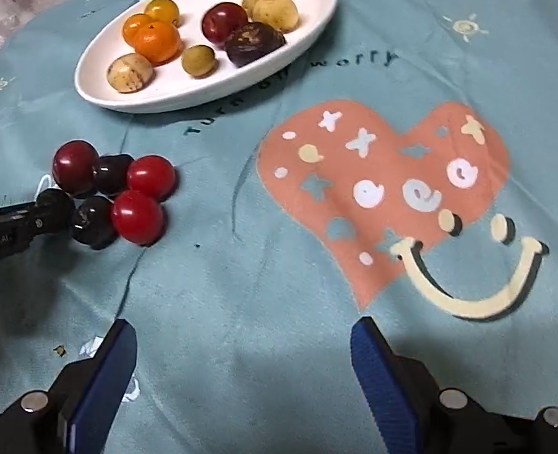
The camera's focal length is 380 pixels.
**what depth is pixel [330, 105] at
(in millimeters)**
Roughly 248 mm.

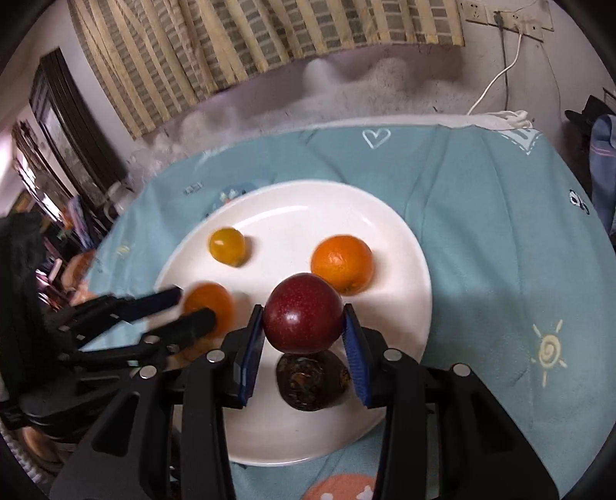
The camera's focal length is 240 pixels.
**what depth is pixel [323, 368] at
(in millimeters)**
Roughly 128 mm.

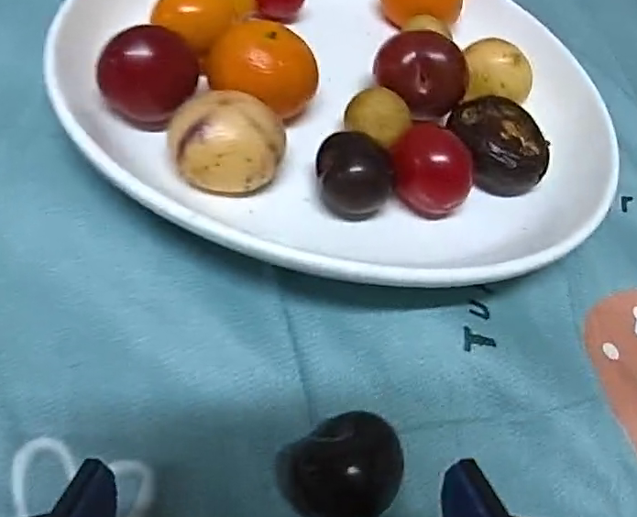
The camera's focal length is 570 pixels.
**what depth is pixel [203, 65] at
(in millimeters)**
Roughly 224 mm.

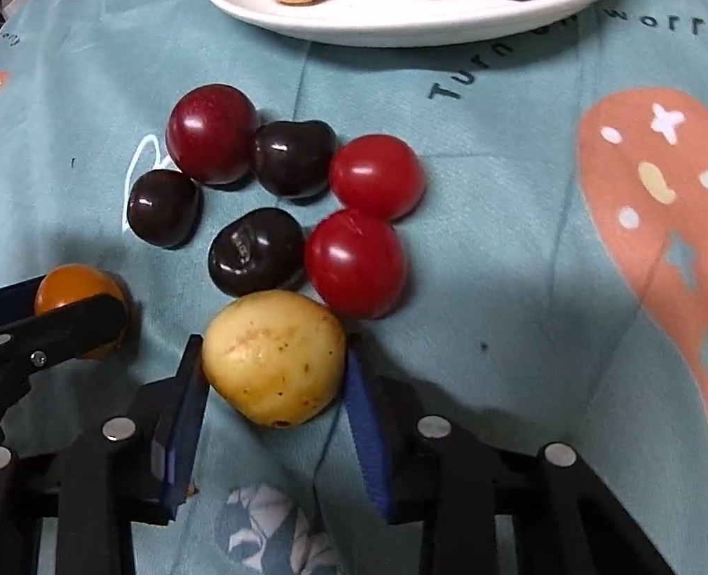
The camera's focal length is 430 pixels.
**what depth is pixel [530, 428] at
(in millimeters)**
Roughly 113 mm.

